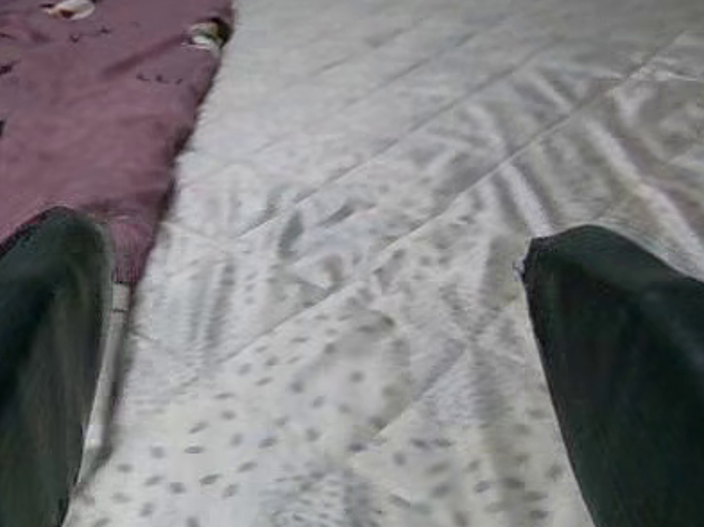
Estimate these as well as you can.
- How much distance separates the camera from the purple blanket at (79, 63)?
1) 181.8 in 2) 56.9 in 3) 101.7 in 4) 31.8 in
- 4
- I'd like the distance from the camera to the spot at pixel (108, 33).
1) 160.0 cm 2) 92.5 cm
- 2
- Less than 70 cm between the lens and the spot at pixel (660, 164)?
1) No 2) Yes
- 2
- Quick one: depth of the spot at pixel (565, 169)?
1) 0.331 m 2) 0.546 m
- 2
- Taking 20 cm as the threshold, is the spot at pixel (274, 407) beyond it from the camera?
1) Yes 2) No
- 1
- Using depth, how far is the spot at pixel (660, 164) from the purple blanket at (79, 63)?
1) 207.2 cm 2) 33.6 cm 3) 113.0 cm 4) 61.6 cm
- 4
